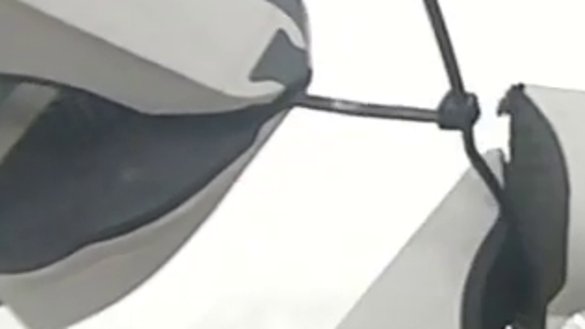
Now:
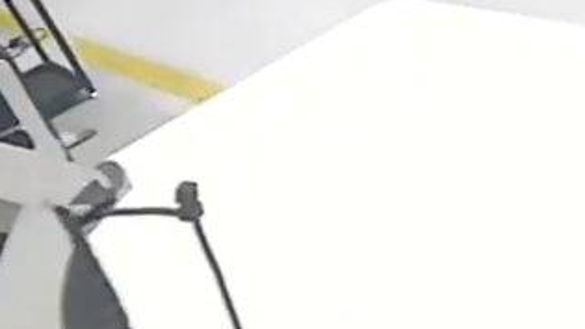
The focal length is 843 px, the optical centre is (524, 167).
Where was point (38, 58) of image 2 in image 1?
out of view
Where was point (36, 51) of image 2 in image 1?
out of view
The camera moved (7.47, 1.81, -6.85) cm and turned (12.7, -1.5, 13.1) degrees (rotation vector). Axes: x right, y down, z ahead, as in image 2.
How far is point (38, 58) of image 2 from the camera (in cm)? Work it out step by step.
Same point in image 1: out of view, so can't triangulate
Depth by eye ≈ 238.5 cm
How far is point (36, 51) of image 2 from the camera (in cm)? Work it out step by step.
Same point in image 1: out of view, so can't triangulate
Depth by eye ≈ 239.1 cm
